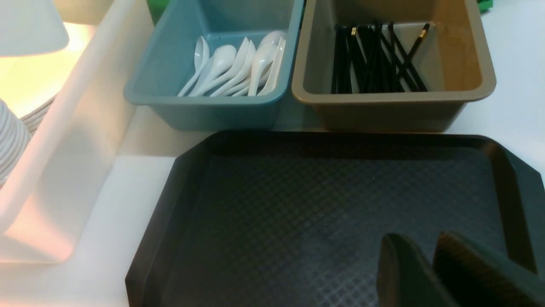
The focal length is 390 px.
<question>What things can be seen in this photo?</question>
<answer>A black tray, a blue-grey bin of white spoons, a brown bin of dark utensils, a white container with pale stacked items, and part of a dark gripper.</answer>
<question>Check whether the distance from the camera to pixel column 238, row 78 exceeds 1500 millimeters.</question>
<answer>No</answer>
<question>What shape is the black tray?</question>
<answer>It is roughly rectangular, with angled corners at the back.</answer>
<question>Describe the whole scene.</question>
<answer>An empty black tray sits on a white surface, with a blue-grey bin of white spoons and a brown bin of dark, thin utensils behind it. On the left is a white container with pale, ridged items stacked in it. Dark, blurry gripper fingers show at the bottom right.</answer>
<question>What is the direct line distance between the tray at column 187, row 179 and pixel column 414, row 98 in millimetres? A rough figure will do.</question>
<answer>I get 294 millimeters.</answer>
